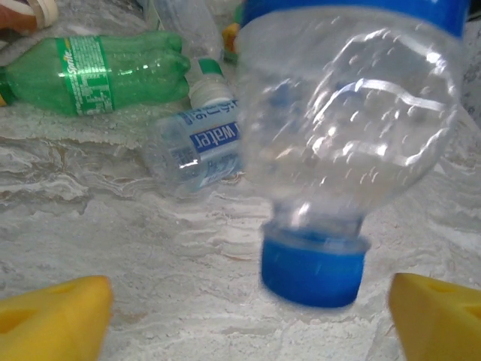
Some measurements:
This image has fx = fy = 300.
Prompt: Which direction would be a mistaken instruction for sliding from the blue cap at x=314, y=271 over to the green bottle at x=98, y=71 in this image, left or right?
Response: right

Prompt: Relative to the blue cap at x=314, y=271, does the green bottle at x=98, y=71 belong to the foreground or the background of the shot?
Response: the background

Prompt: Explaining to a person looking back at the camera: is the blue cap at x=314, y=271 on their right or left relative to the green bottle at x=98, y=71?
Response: left

